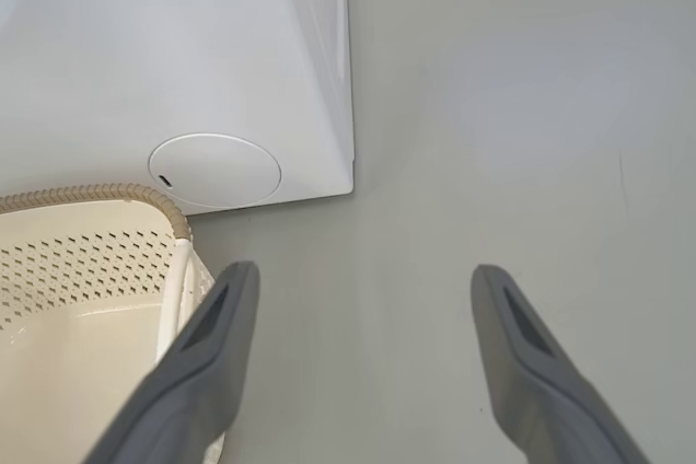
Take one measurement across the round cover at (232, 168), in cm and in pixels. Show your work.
Physical span ≈ 9.9 cm
Edge pixels: (155, 178), (276, 163)
Apparent span = √((276 − 155)² + (178 − 163)²) = 122 px
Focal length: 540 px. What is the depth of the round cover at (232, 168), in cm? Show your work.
Distance from the camera = focal length × physical span / apparent span = 540 × 9.9 / 122 = 43.8 cm
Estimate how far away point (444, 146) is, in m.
0.48
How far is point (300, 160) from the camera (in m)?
0.41
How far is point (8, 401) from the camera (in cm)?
43.5
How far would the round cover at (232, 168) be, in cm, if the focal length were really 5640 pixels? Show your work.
Distance from the camera = focal length × physical span / apparent span = 5640 × 9.9 / 122 = 457.7 cm
